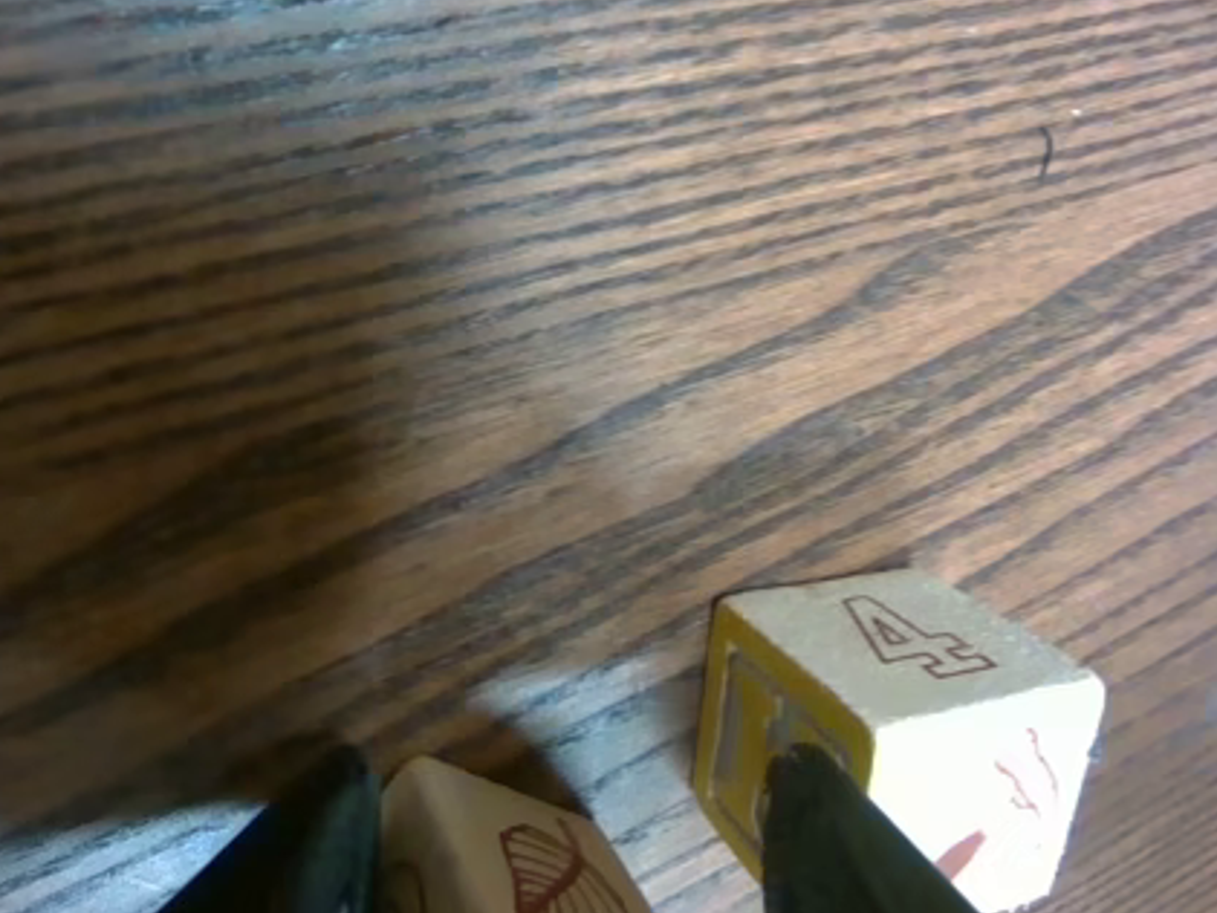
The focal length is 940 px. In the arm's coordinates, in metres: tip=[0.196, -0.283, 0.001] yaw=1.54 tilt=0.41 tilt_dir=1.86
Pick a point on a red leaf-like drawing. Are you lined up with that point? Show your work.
Red leaf-like drawing: pixel (568, 905)
Going straight down, the gripper lands at: (508, 724)
Offset right in the picture ≈ -0.002 m
Offset up in the picture ≈ -0.006 m
Picture right, in the arm's axes = (cos(yaw), sin(yaw)) = (cos(1.54), sin(1.54)) = (0.031, 1.000)
Picture up, in the arm's axes = (-sin(yaw), cos(yaw)) = (-1.000, 0.031)
Move = offset right × picture right + offset up × picture up = -0.002 × (0.031, 1.000) + (-0.006) × (-1.000, 0.031) = (0.006, -0.002) m
Target = tip + move = (0.196, -0.283) + (0.006, -0.002) = (0.202, -0.285) m
Length of the move = √(0.006² + (-0.002)²) = 0.006 m
Lined up (within 0.02 m)? 0.006 < 0.02, so yes
